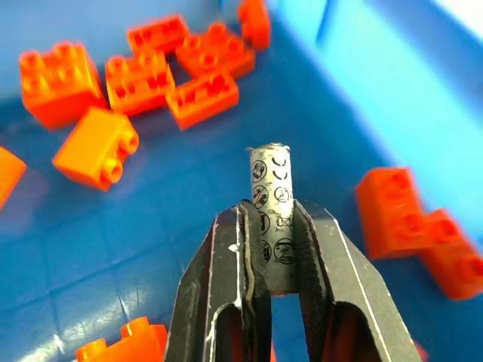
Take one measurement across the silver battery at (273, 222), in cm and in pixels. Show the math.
Physical size ≈ 4.5 cm
Endpoints: (269, 144), (278, 293)
Size in pixels = sqrt((278 - 269)^2 + (293 - 144)^2) = 149 px
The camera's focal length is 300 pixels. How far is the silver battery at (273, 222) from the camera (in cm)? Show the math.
Distance = focal length * physical size / size in pixels = 300 * 4.5 / 149 = 9.1 cm
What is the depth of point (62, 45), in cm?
14.8
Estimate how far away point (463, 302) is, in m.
0.110
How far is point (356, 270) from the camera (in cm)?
6.4
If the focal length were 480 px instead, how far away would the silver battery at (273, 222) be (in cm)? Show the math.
Distance = focal length * physical size / size in pixels = 480 * 4.5 / 149 = 14.5 cm
